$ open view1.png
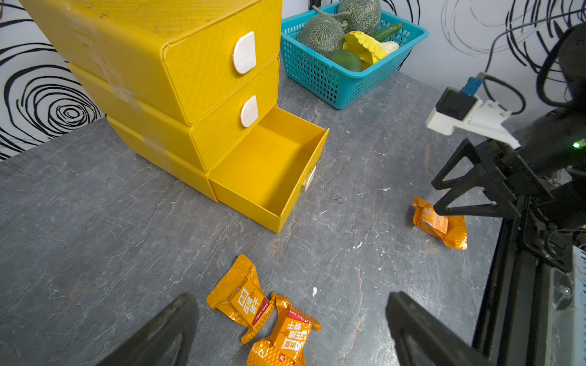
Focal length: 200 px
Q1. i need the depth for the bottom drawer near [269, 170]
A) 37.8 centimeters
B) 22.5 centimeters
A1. A

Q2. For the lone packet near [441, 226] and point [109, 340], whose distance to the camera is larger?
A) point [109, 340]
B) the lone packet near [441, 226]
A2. B

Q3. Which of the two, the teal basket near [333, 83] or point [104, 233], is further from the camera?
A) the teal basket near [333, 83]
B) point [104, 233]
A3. A

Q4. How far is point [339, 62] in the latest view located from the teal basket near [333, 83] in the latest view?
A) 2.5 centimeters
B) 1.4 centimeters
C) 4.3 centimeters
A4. C

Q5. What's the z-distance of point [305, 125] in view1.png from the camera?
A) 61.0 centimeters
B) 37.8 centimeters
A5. B

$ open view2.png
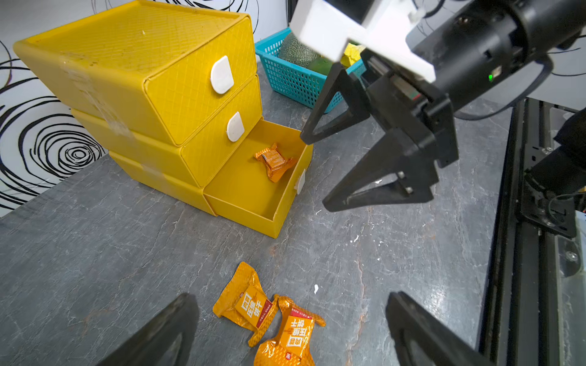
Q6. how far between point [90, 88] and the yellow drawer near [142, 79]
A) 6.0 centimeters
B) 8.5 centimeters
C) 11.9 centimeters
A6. B

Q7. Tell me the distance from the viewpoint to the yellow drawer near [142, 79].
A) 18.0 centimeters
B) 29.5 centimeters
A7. A

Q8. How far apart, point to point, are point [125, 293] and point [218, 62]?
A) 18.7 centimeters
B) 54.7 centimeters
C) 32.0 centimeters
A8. C

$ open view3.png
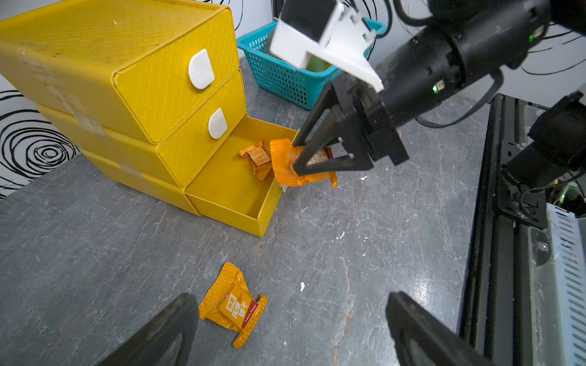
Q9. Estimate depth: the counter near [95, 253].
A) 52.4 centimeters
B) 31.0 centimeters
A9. B

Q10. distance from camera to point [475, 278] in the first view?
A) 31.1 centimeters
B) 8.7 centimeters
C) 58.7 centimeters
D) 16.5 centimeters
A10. A

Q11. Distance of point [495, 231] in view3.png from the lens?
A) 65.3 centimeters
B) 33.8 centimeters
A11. B

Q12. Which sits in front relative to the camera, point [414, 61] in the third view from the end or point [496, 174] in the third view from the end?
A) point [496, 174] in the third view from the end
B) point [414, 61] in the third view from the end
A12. A

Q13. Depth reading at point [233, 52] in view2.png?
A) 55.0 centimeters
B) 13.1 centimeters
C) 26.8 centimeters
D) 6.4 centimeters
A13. C

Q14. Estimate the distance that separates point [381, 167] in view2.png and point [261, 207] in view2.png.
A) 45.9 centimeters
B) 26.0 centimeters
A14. B

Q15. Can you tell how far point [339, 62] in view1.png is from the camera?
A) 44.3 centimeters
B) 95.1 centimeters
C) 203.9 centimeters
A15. A

